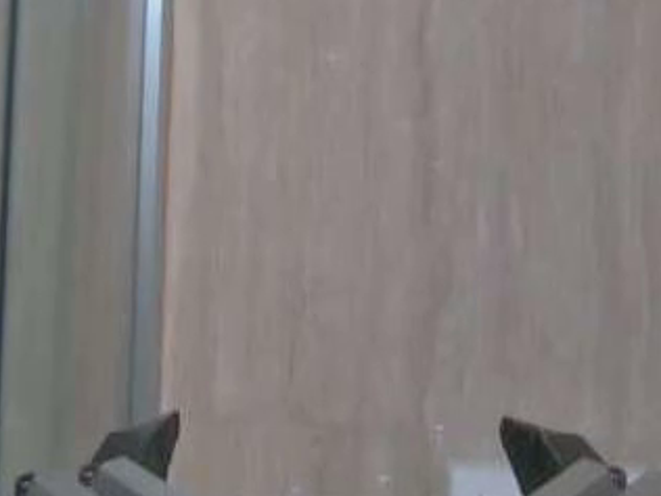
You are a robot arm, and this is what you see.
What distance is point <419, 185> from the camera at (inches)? It's roughly 37.3 in from the lens.
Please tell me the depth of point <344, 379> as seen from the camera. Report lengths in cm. 94.4 cm from the camera.
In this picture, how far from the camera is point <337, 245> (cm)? Close to 95.9 cm.
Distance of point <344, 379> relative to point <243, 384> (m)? About 0.141 m, straight-line.
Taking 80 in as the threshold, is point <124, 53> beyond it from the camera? No.
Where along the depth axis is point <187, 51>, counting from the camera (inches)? 38.2 in.
